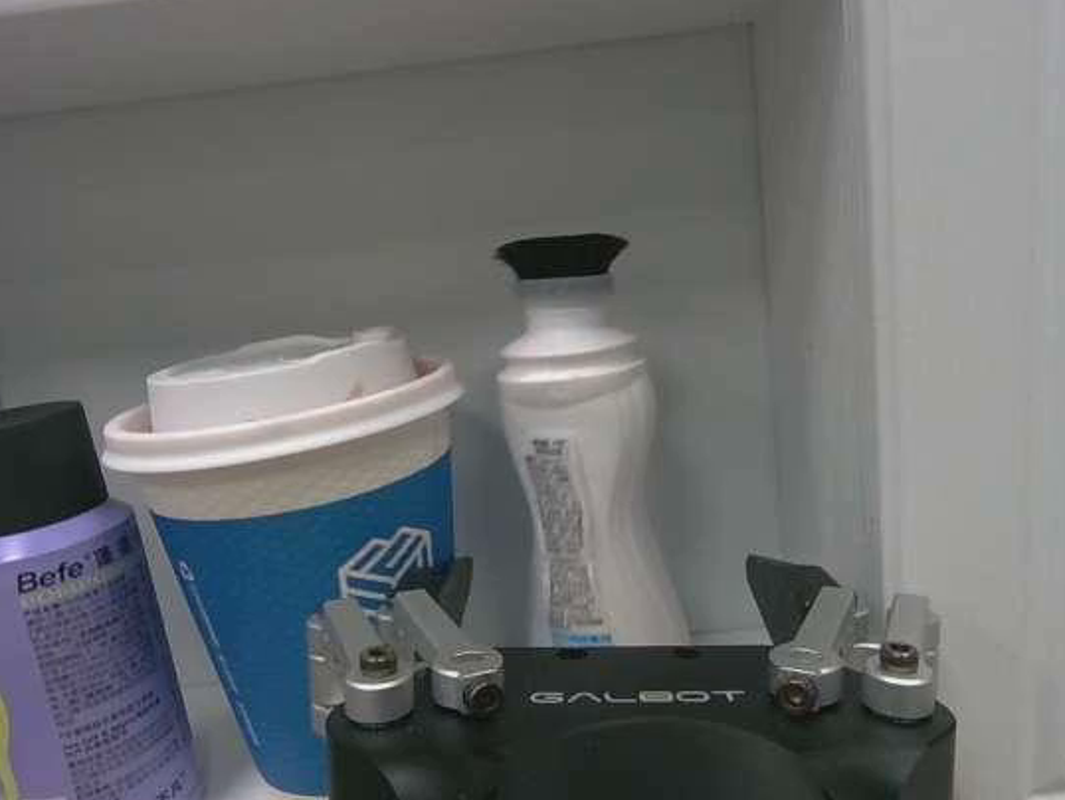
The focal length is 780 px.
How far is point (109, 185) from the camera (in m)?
0.252
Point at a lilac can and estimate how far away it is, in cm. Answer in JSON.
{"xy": [60, 638], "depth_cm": 18.8}
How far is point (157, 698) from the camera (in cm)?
20.8
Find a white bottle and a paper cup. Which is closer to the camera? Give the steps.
White bottle: at (582, 460), depth: about 20.6 cm
Paper cup: at (288, 549), depth: about 17.7 cm
Depths: 17.7 < 20.6
Closer: paper cup
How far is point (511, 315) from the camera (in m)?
0.262
